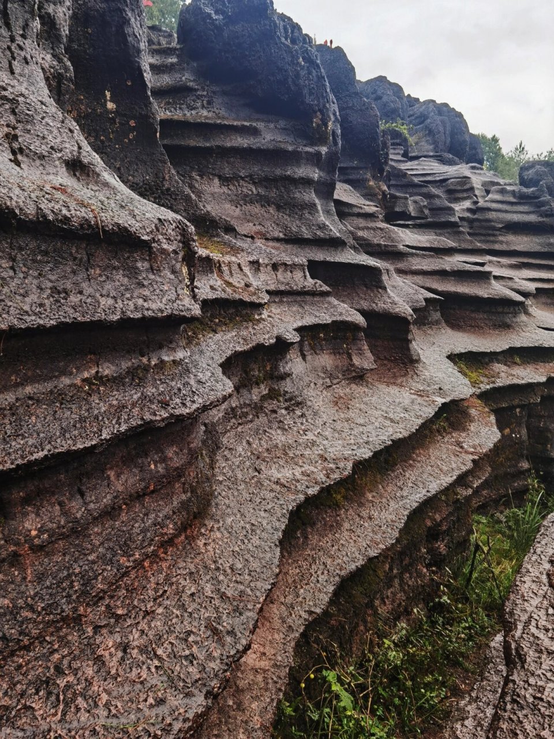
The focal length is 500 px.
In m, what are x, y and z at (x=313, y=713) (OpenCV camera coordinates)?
(0.21, 1.94, 2.83)

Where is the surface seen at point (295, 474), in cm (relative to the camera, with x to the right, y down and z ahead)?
(13, 77, 366)

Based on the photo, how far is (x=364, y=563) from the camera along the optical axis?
3.42 meters

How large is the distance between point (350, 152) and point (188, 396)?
31.0ft

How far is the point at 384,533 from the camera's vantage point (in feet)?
12.3

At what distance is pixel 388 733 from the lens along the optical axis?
3.12 metres

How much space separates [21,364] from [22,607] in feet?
3.34

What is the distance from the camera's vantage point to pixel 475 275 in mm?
9898

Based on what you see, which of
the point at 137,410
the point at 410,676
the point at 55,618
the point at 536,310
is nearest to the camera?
the point at 55,618

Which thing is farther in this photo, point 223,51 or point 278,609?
point 223,51

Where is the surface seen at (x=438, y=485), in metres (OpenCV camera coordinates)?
(1.51, 1.08, 4.68)

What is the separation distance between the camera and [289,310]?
537 cm

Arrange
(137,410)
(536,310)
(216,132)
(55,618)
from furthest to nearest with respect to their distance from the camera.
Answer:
(536,310)
(216,132)
(137,410)
(55,618)

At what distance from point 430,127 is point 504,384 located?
20.7 metres

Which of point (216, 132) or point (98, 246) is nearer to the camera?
point (98, 246)

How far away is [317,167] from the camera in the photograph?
731cm

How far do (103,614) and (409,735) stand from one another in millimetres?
2293

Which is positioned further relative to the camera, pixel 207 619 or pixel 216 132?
pixel 216 132

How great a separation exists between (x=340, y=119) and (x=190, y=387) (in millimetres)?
9321

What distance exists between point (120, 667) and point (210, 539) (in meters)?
0.84

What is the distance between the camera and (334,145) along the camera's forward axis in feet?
25.4

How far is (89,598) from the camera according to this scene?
2.22 m

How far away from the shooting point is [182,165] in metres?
6.34
